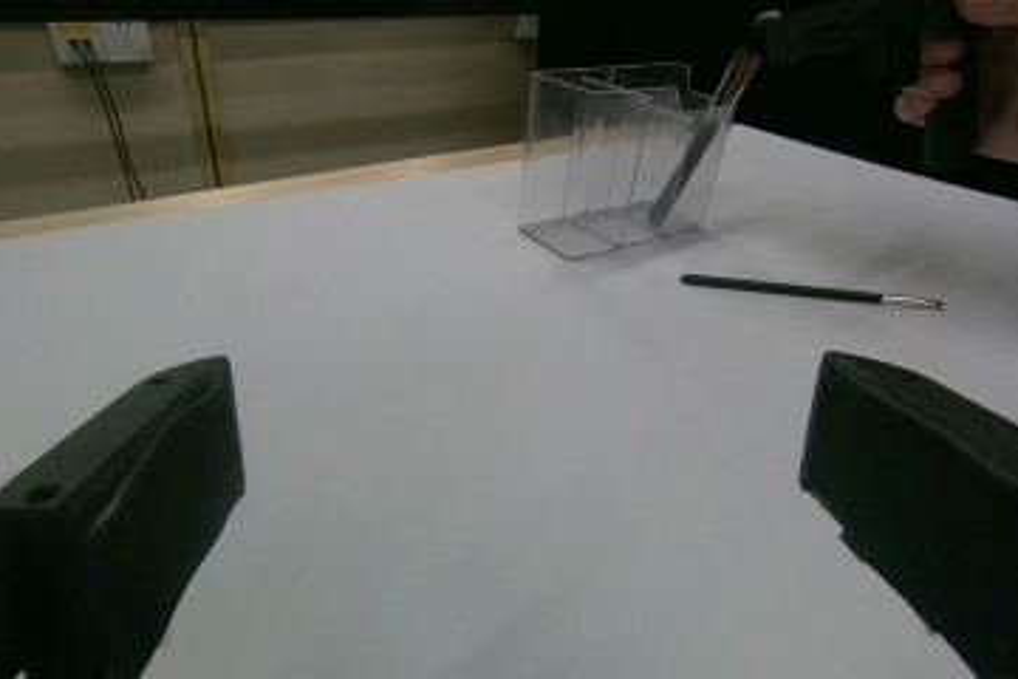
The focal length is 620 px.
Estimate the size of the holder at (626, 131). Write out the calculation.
Real span ≈ 12.3 cm
Opposite edges: (618, 246), (636, 66)
Span in pixels = √((636 − 618)² + (246 − 66)²) = 181 px
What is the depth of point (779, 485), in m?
0.23
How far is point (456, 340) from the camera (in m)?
0.30
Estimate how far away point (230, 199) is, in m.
0.49
